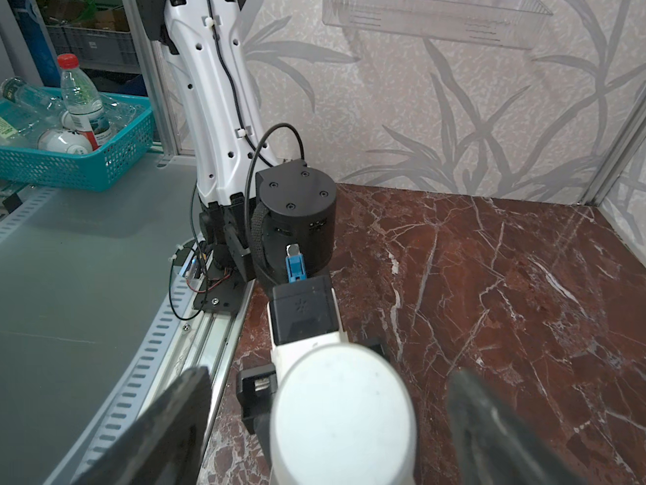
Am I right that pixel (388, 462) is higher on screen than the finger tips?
No.
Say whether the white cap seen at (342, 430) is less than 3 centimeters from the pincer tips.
Yes.
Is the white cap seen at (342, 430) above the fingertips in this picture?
No.
